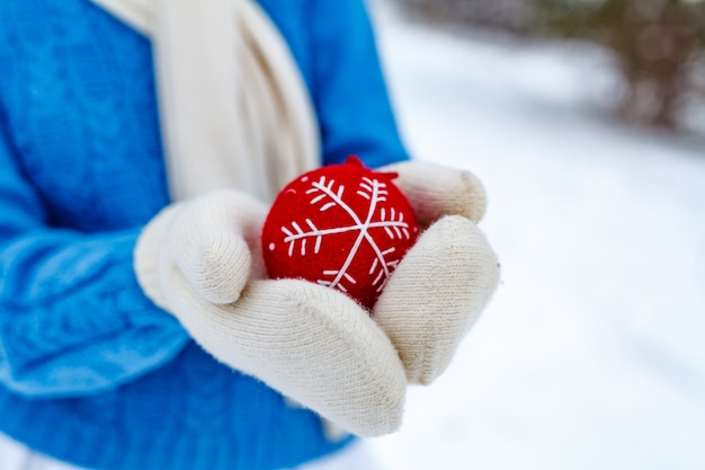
The red ball ornament near [339, 229] is how far from the camera? Tell me briefly. Answer: Roughly 51.4 centimeters.
Judging by the image, how wide do you think the red ball ornament near [339, 229] is? Tell me briefly. Answer: Just about 8.3 centimeters.
Report the depth value at the white knitted mitten near [268, 316]. Tell me briefly. Answer: Approximately 48.1 centimeters.
